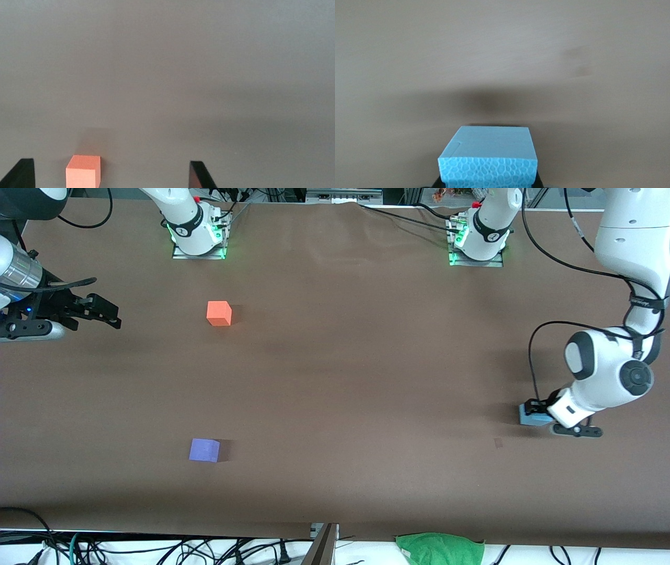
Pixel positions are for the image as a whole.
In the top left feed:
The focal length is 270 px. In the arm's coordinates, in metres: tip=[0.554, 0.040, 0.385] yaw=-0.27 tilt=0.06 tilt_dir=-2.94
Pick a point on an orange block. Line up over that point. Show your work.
Orange block: pixel (83, 176)
Going straight down, the gripper lands at: (134, 71)
Offset right in the image ≈ -0.104 m
Offset up in the image ≈ -0.206 m
Image right, in the arm's axes = (cos(yaw), sin(yaw)) = (cos(-0.27), sin(-0.27)) = (0.964, -0.267)
Image up, in the arm's axes = (-sin(yaw), cos(yaw)) = (0.267, 0.964)
Move = offset right × image right + offset up × image up = -0.104 × (0.964, -0.267) + (-0.206) × (0.267, 0.964) = (-0.155, -0.171) m
Target = tip + move = (0.554, 0.040) + (-0.155, -0.171) = (0.399, -0.131) m
Distance to move = √((-0.155)² + (-0.171)²) = 0.231 m
Lined up before moving (within 0.02 m)? 0.231 ≥ 0.02, so no
